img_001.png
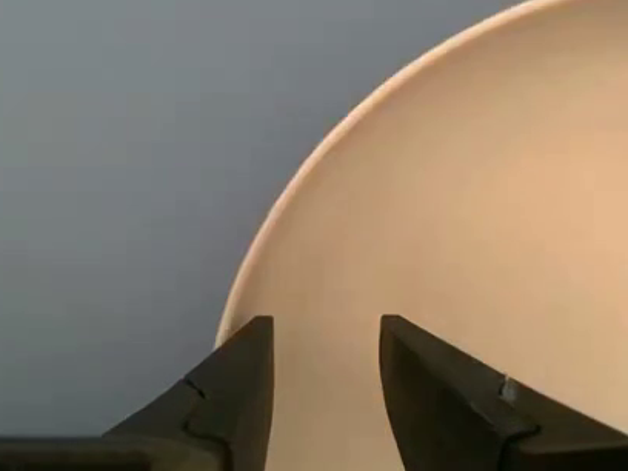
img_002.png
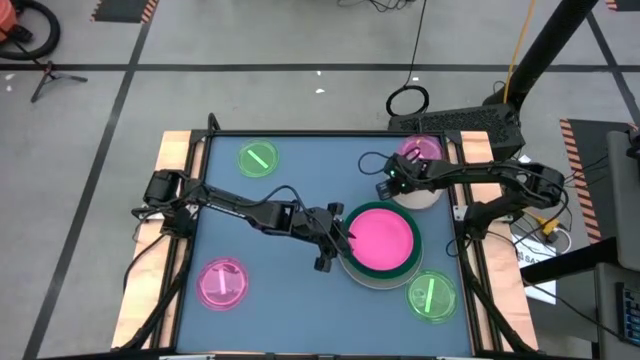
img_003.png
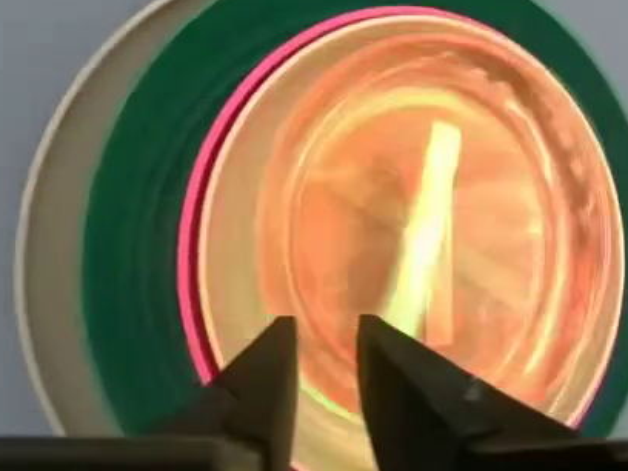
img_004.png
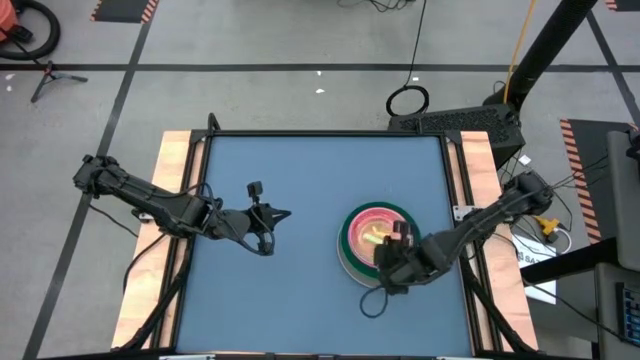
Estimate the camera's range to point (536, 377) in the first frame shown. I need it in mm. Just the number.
130
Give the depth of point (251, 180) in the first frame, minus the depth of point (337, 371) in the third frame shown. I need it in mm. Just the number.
-51
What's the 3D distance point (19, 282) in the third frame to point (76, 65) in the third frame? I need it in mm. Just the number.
94
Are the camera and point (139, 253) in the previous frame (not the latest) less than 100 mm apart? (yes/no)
No
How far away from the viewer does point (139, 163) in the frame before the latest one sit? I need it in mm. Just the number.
183
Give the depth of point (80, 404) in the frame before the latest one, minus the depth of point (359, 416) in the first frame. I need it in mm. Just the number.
67
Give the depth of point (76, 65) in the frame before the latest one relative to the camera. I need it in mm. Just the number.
204
